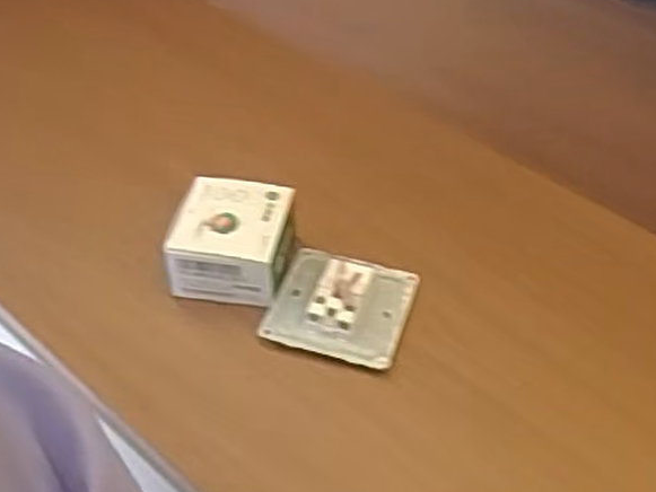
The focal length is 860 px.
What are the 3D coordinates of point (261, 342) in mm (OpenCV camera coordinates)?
(-41, 59, 535)

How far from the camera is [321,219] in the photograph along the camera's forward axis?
2.101 ft

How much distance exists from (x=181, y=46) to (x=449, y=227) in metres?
0.304

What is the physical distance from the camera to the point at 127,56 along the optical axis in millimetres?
748

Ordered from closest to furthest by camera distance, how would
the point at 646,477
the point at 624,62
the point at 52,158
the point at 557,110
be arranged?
the point at 646,477 < the point at 624,62 < the point at 557,110 < the point at 52,158

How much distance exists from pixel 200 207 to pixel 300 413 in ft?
0.486

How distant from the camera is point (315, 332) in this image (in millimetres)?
531

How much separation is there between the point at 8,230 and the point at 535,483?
388mm

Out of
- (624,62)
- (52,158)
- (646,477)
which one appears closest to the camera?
(646,477)

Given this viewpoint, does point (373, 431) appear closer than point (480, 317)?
Yes

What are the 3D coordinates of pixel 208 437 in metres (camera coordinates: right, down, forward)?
(-0.068, 0.108, 0.502)

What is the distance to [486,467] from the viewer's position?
0.483m

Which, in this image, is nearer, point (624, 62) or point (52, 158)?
point (624, 62)

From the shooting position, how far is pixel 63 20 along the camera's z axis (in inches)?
30.84

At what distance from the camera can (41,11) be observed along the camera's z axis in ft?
2.607

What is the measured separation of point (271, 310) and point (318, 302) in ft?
0.112

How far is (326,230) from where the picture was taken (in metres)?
0.636

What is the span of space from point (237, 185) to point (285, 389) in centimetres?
14.0

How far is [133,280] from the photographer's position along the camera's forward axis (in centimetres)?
57.7

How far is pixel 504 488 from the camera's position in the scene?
0.475m

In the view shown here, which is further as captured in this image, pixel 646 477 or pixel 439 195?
pixel 439 195

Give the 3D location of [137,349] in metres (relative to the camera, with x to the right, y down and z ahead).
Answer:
(-0.118, 0.063, 0.543)

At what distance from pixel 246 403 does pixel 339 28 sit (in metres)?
0.347
